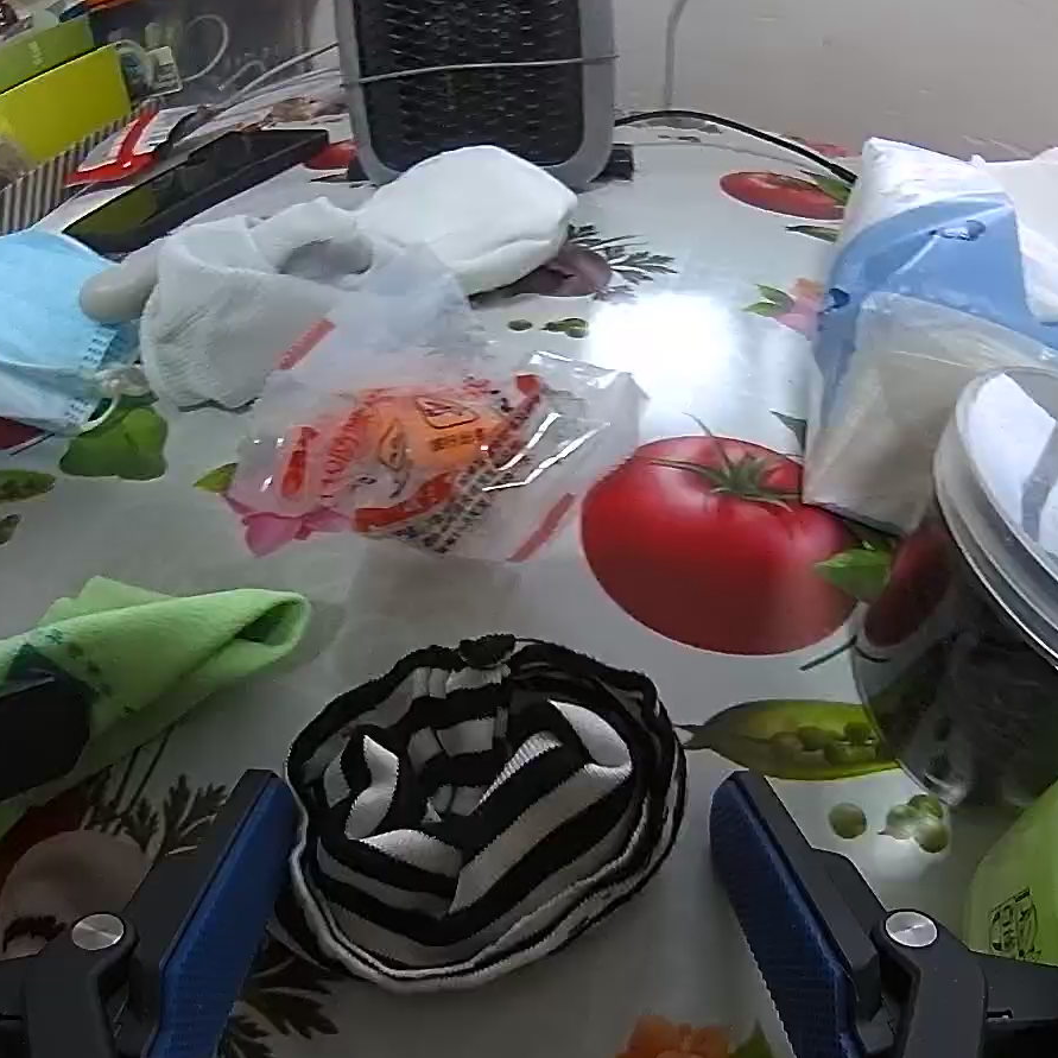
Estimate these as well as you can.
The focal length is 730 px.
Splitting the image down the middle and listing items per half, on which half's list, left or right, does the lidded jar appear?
right
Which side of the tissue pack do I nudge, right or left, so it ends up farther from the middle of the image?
left
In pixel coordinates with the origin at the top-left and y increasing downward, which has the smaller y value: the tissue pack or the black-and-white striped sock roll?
the tissue pack
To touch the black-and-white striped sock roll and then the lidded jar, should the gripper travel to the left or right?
right
